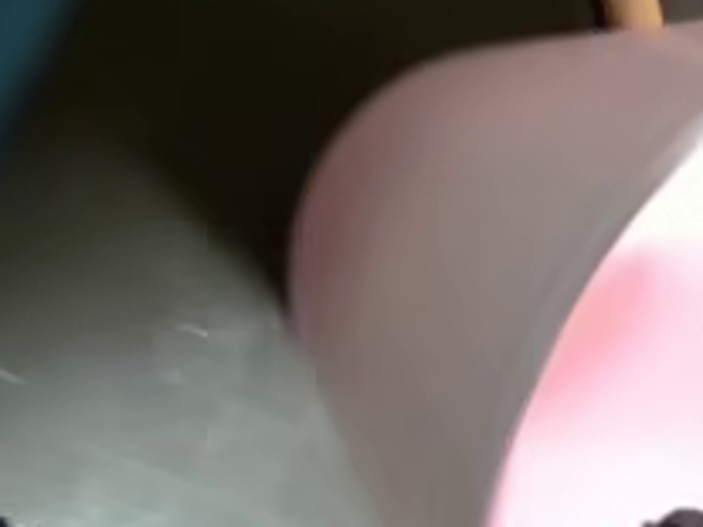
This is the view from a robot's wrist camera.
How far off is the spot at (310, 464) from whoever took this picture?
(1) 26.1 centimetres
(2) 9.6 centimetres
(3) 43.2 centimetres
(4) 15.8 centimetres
4
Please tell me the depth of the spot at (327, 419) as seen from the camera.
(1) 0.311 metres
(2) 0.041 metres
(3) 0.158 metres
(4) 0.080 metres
3
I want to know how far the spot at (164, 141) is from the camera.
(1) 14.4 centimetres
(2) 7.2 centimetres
1
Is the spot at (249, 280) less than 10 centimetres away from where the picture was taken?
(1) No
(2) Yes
1
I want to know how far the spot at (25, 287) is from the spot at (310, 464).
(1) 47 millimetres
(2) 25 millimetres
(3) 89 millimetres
1
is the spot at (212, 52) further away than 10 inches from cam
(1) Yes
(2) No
2
